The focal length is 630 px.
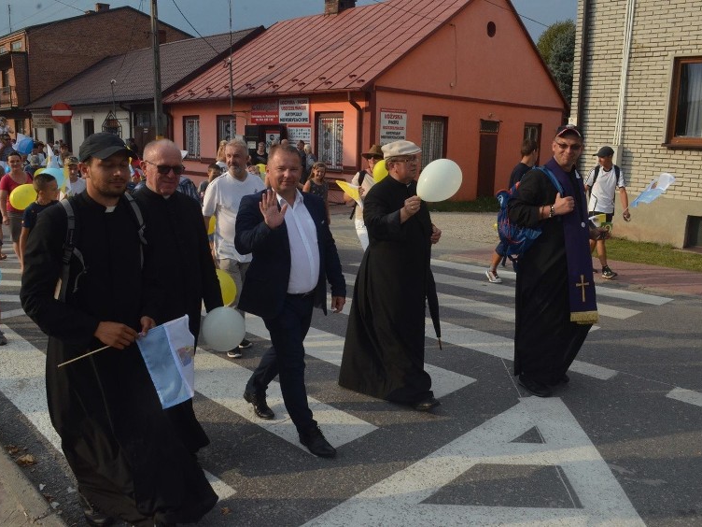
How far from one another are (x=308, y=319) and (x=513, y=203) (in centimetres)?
204

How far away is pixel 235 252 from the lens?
5850 millimetres

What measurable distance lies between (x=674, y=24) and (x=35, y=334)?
40.3ft

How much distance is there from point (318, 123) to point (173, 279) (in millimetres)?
17696

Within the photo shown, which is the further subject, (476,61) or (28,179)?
(476,61)

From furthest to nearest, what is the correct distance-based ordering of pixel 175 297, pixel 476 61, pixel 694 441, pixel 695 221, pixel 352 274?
pixel 476 61 > pixel 695 221 > pixel 352 274 > pixel 694 441 > pixel 175 297

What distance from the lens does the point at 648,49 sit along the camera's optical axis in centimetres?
1255

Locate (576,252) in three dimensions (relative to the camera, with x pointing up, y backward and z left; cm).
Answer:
(8, -490, -174)

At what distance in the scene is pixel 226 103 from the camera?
23676 mm

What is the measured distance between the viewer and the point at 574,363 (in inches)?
228

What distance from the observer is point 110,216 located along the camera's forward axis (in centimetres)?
295

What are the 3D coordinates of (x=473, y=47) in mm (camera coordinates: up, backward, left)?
(7402, -21650, -4203)

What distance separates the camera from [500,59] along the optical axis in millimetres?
22841

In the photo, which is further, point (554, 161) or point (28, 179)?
point (28, 179)

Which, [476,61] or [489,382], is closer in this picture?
[489,382]

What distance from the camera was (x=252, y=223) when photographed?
3944 mm

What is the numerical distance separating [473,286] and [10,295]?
20.9ft

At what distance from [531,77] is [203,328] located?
2350 centimetres

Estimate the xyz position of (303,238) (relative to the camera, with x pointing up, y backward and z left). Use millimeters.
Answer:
(157, -3992, 299)

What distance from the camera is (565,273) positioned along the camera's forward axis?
4958 mm

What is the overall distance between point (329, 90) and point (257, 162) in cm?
321

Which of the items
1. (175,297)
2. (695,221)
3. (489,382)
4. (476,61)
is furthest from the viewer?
(476,61)

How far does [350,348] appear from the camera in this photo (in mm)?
4922
